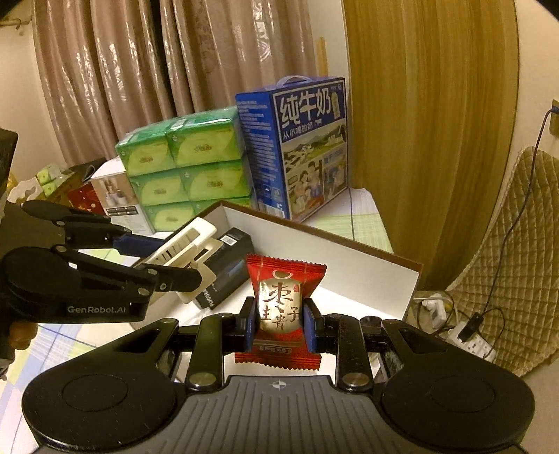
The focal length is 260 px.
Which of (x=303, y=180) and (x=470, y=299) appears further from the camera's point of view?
(x=470, y=299)

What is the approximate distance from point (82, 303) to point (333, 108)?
0.525 m

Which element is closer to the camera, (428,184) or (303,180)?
(303,180)

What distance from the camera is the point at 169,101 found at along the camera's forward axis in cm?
120.4

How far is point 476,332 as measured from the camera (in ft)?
1.654

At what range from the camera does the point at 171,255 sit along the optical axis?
206 mm

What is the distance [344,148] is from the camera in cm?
55.6

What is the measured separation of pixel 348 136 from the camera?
0.545 m

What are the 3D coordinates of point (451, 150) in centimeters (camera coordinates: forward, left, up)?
(53.4, -44.1, 23.3)

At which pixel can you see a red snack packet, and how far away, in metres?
(284, 297), 0.132 metres

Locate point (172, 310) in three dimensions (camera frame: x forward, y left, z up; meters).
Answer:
(0.408, 0.182, -0.117)

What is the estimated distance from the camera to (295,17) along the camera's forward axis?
95.5 centimetres

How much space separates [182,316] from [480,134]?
802 millimetres

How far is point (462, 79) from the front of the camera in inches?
16.18

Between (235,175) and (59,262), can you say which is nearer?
(59,262)

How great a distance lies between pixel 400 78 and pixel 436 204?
0.366 meters

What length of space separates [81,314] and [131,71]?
158.2 centimetres

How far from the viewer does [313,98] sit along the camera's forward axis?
0.424 meters
